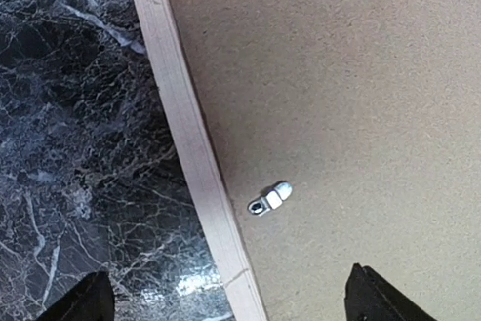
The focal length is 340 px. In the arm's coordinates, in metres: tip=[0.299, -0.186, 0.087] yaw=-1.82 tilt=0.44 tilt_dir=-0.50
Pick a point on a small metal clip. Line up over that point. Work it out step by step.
Small metal clip: at (268, 202)
Where the gripper would land: (215, 231)
Error right in the image ≈ 0.027 m
Error up in the image ≈ 0.011 m
Image right, in the arm's axes = (cos(yaw), sin(yaw)) = (cos(-1.82), sin(-1.82)) = (-0.247, -0.969)
Image up, in the arm's axes = (-sin(yaw), cos(yaw)) = (0.969, -0.247)
Move = error right × image right + error up × image up = 0.027 × (-0.247, -0.969) + 0.011 × (0.969, -0.247) = (0.004, -0.029) m
Target = tip + move = (0.299, -0.186) + (0.004, -0.029) = (0.303, -0.215) m
Length of the move = √(0.004² + (-0.029)²) = 0.029 m
Lined up already (within 0.02 m)? 0.029 ≥ 0.02, so no
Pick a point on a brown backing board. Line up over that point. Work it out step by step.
Brown backing board: at (381, 90)
Where the gripper would land: (215, 231)
Error right in the image ≈ 0.090 m
Error up in the image ≈ 0.065 m
Image right, in the arm's axes = (cos(yaw), sin(yaw)) = (cos(-1.82), sin(-1.82)) = (-0.247, -0.969)
Image up, in the arm's axes = (-sin(yaw), cos(yaw)) = (0.969, -0.247)
Move = error right × image right + error up × image up = 0.090 × (-0.247, -0.969) + 0.065 × (0.969, -0.247) = (0.041, -0.103) m
Target = tip + move = (0.299, -0.186) + (0.041, -0.103) = (0.340, -0.289) m
Length of the move = √(0.041² + (-0.103)²) = 0.111 m
Lined up already (within 0.02 m)? 0.111 ≥ 0.02, so no
